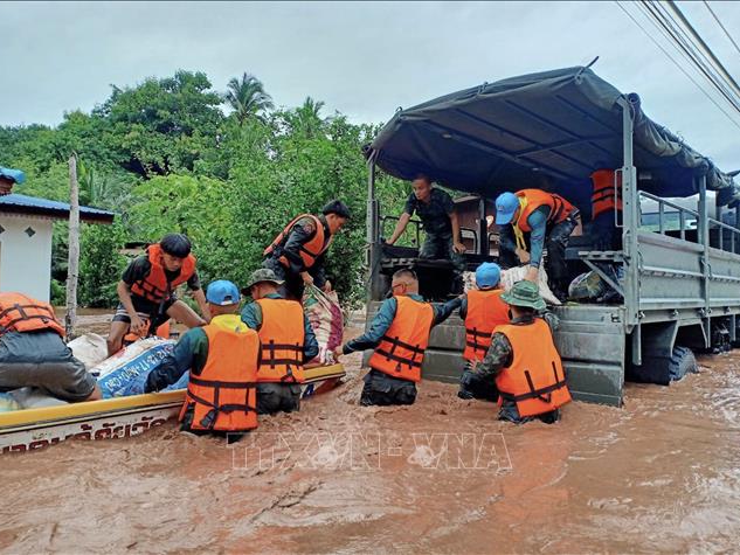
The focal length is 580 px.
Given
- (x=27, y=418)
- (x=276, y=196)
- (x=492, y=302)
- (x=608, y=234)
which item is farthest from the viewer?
(x=276, y=196)

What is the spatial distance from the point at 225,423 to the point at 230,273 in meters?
7.07

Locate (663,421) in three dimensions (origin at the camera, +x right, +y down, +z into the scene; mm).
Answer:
(2365, 1159, 4653)

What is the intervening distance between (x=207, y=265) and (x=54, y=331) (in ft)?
29.2

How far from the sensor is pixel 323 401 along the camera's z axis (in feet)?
16.9

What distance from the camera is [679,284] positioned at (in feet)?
19.9

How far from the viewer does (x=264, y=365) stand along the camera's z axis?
425 cm

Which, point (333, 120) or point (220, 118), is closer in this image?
point (333, 120)

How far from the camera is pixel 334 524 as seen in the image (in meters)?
2.69

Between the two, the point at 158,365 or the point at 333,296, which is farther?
the point at 333,296

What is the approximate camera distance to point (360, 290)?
11016mm

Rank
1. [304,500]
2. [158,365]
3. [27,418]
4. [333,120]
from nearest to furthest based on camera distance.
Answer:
[27,418]
[304,500]
[158,365]
[333,120]

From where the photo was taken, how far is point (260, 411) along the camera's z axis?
4246mm

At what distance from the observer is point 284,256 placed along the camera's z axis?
5.45m

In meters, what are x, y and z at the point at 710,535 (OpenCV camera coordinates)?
(1.57, 1.19, 2.66)

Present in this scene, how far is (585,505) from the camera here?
2994mm

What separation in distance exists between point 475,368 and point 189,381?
6.54 feet

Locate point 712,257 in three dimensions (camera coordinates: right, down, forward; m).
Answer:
(4.23, -0.25, 7.14)

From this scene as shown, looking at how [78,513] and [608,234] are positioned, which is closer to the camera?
[78,513]

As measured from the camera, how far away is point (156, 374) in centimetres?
372

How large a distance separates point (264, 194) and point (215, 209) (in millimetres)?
2122

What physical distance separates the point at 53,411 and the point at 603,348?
4084mm

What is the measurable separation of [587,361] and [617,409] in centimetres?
46
